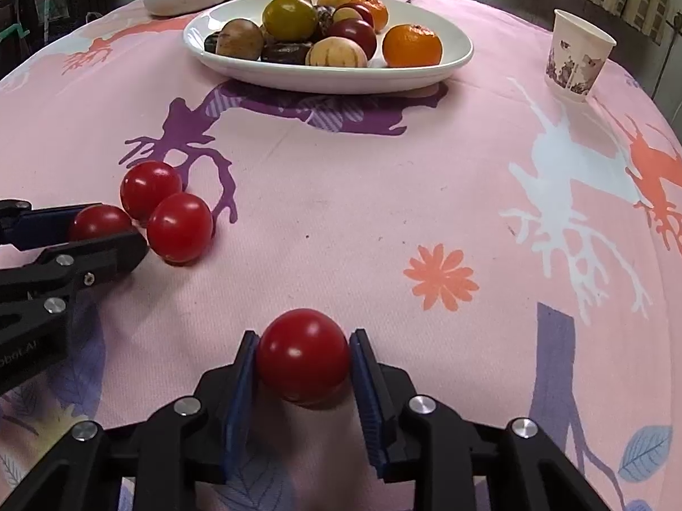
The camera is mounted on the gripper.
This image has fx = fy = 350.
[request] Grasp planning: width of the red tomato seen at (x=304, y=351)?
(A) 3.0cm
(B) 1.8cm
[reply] A
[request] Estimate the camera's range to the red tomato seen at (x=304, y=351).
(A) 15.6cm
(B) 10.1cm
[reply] B
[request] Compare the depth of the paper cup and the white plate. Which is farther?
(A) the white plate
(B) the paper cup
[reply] B
